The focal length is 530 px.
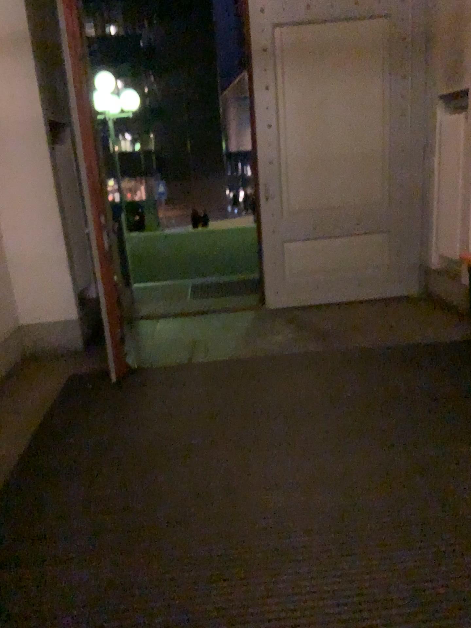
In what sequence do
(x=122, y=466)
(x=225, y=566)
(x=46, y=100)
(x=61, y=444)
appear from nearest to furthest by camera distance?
(x=225, y=566) → (x=122, y=466) → (x=61, y=444) → (x=46, y=100)

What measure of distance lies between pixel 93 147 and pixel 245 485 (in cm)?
223

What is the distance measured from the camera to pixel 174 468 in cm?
266

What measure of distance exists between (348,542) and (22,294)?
3182mm

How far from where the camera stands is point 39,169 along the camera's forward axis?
3.98m

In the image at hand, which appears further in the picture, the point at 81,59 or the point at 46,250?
the point at 46,250

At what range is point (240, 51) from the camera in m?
4.63

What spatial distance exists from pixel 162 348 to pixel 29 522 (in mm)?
2150

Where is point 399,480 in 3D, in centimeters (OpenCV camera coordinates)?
(76, 80, 243)

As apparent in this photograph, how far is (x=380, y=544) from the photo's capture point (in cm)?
205

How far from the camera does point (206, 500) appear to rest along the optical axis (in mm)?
2393

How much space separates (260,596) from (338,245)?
3.63 meters

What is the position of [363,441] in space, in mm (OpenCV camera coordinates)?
(677, 708, 2775)

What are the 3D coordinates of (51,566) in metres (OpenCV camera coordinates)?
(-0.72, 1.02, 2.07)

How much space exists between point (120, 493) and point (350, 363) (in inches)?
76.9

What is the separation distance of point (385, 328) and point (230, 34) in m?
2.91

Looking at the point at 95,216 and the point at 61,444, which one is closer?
the point at 61,444

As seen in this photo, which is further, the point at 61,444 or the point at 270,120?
the point at 270,120

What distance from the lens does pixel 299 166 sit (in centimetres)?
477

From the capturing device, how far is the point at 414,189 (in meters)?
4.87

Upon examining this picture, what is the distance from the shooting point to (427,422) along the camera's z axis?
9.57 ft

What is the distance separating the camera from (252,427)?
3016 millimetres

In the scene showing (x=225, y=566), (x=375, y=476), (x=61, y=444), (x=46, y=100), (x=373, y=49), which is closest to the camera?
(x=225, y=566)
